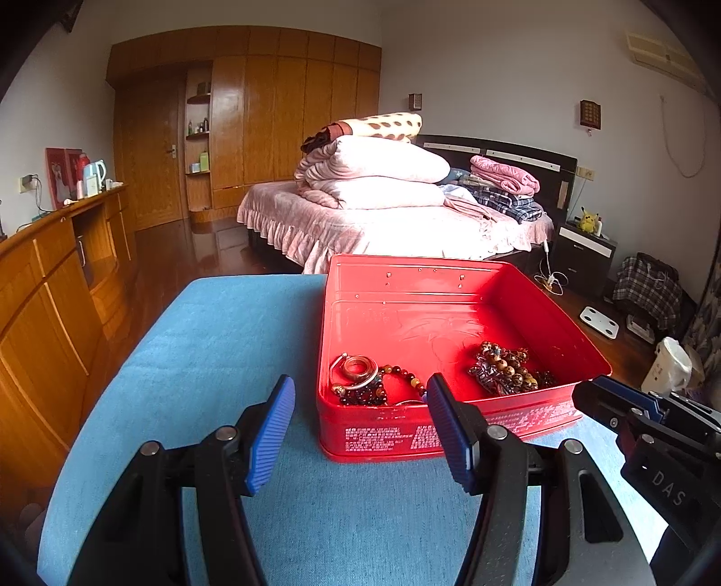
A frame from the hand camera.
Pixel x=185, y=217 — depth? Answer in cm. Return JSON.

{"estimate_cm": 301.9}

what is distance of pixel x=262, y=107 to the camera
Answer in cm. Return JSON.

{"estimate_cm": 248.0}

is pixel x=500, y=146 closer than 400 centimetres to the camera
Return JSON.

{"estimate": true}

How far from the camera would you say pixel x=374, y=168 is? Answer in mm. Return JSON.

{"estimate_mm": 1043}

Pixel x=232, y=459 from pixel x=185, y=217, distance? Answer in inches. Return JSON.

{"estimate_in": 155.0}

